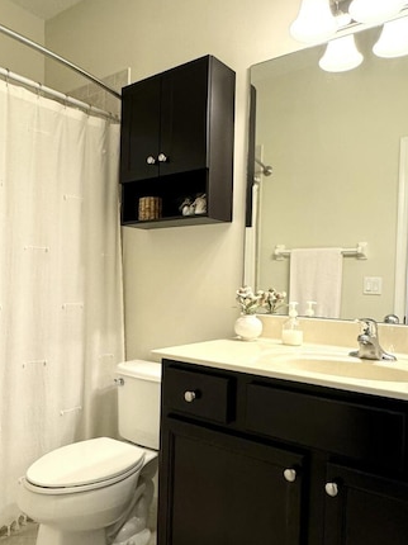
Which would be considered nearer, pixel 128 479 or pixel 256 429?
pixel 256 429

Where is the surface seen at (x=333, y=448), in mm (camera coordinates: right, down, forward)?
(306, 417, 1004)

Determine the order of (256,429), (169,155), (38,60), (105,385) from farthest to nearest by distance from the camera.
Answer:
(38,60), (105,385), (169,155), (256,429)

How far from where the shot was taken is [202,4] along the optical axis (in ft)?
6.52

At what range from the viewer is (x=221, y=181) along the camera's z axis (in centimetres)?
179

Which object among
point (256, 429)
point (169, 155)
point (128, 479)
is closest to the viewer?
point (256, 429)

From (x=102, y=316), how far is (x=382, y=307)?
4.35ft

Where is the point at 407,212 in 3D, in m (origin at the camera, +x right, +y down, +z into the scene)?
(0.67, -0.20, 1.44)

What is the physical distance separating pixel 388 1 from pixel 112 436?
2.20 m

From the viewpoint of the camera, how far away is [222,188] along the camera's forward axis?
180 cm

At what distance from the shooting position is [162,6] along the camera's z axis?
2.13 meters

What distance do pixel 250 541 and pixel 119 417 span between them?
0.89 m

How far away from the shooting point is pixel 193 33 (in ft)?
6.60

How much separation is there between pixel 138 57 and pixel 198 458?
1938 millimetres

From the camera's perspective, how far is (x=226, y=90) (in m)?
1.81

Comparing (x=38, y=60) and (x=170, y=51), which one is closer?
(x=170, y=51)

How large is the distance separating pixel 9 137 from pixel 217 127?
0.89 metres

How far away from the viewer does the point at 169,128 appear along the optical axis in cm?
183

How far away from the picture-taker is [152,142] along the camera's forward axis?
189 centimetres

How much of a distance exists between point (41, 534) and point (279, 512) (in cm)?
95

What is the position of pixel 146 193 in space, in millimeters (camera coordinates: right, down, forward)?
(-280, -378, 2078)

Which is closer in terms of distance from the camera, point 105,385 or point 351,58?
point 351,58

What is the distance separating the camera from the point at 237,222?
1857mm
